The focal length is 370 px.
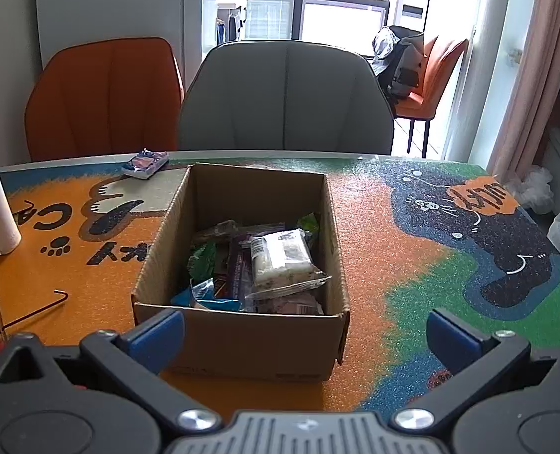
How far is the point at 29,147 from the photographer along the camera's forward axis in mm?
829

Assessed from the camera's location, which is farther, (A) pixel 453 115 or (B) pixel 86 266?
(A) pixel 453 115

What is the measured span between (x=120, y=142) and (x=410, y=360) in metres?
0.884

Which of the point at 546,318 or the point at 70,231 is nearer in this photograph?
the point at 546,318

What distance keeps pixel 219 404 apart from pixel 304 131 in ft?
2.168

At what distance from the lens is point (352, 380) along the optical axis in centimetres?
31.3

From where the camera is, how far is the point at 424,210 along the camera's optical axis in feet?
1.772

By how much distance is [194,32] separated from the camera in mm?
916

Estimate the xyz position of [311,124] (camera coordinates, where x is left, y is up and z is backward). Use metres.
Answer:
(-0.070, 0.231, -0.819)

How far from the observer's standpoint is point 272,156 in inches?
25.49

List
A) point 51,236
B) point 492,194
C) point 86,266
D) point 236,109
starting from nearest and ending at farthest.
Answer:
point 86,266 < point 51,236 < point 492,194 < point 236,109

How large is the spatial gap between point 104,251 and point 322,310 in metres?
0.285

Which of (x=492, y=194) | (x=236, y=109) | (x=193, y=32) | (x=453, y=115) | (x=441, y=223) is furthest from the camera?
(x=453, y=115)

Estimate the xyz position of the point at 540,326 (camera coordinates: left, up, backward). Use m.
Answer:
(-0.312, -0.122, -0.357)

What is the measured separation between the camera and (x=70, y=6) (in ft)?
2.642

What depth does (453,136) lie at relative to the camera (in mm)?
1945

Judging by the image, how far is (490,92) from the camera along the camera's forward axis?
1.713m

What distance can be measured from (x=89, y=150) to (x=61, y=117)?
12.3 centimetres

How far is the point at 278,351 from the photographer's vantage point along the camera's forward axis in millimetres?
266

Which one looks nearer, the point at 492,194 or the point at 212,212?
the point at 212,212

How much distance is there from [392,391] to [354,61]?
710 millimetres

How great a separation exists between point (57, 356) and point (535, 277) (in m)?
0.539

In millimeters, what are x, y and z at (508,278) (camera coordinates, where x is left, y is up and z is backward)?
(-301, -69, -423)
